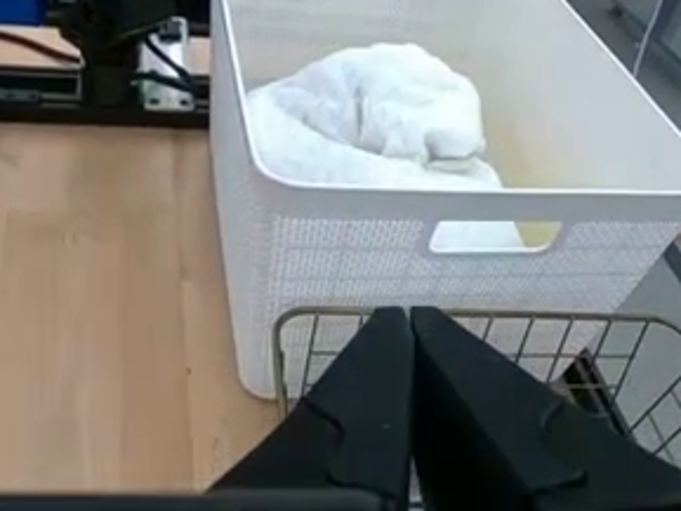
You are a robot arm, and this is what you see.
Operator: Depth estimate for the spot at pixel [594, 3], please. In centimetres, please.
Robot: That's 349.2 centimetres.
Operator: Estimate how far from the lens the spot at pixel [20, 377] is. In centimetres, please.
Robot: About 53.6 centimetres from the camera.
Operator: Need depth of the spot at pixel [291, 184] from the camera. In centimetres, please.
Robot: I'd estimate 39.9 centimetres.
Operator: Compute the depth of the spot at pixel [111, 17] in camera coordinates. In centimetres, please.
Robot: Approximately 68.8 centimetres.
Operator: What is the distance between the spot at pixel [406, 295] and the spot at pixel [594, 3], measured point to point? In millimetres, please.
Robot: About 3436 millimetres, straight-line.
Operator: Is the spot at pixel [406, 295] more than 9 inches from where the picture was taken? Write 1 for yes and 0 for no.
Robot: 1
